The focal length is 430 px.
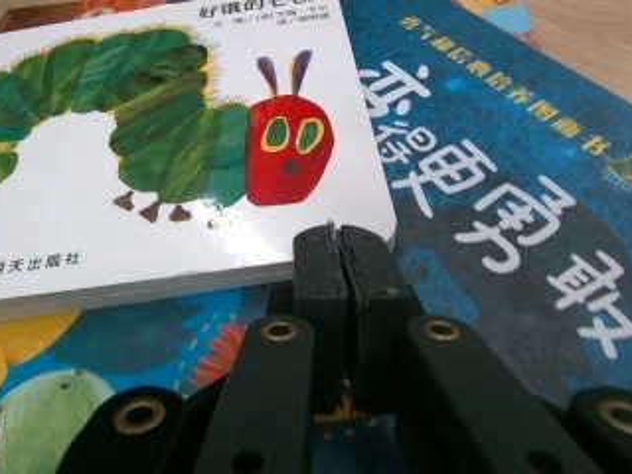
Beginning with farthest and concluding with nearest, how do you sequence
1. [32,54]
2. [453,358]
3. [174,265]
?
[32,54]
[174,265]
[453,358]

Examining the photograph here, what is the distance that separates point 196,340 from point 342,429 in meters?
0.043

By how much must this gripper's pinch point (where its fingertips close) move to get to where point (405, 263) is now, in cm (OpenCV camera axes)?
(2.0, 0.1, 0.4)

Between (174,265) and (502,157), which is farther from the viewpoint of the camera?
(502,157)

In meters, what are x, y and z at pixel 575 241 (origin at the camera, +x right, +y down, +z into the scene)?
(0.068, 0.001, 0.115)

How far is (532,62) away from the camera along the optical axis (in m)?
0.151

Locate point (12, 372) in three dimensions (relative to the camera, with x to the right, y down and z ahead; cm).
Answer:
(-8.2, 3.7, 11.2)

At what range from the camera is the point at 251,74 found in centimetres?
14.5

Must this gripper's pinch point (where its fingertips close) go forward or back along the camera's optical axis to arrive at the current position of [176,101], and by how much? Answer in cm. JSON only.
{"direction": "forward", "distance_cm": 2.5}

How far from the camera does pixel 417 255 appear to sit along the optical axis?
4.62 inches

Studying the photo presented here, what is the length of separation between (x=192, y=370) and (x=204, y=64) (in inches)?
4.19

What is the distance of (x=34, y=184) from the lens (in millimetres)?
118

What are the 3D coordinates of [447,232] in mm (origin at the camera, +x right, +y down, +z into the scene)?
(36, -1, 120)

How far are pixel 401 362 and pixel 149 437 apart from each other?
0.038m

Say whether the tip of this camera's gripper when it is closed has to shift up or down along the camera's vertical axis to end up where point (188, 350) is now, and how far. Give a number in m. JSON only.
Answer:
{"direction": "down", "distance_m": 0.023}

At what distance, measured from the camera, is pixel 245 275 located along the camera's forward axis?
9.7 cm

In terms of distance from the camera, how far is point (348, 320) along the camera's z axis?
3.00 inches

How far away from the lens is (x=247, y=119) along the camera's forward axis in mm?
127

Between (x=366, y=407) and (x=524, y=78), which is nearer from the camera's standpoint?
(x=366, y=407)

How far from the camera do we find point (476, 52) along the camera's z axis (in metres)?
0.158

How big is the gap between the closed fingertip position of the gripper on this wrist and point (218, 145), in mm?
46

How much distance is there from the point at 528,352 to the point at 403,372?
4.9 centimetres

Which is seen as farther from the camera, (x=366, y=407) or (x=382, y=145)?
(x=382, y=145)

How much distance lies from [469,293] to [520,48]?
10.0cm

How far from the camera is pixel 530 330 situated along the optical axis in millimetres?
104

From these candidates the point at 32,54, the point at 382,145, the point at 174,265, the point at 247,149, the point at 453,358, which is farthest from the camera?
the point at 32,54

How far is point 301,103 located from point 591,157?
0.087m
